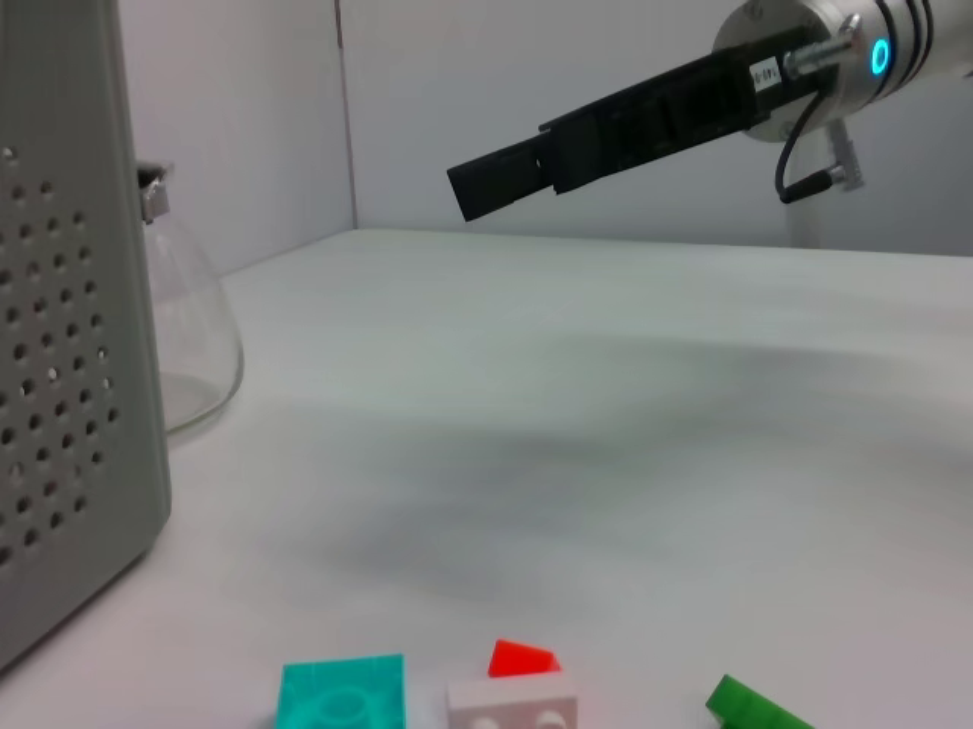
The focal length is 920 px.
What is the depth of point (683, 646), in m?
0.269
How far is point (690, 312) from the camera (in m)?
0.581
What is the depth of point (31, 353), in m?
0.255
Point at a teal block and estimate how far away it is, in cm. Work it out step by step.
Pixel: (341, 696)
Endpoints: (280, 691), (405, 691)
Size in pixels = 405 - 280 = 125 px
Actual size ≈ 3.2 cm
Distance = focal length × actual size / size in pixels = 920 × 3.2 / 125 = 23.6 cm
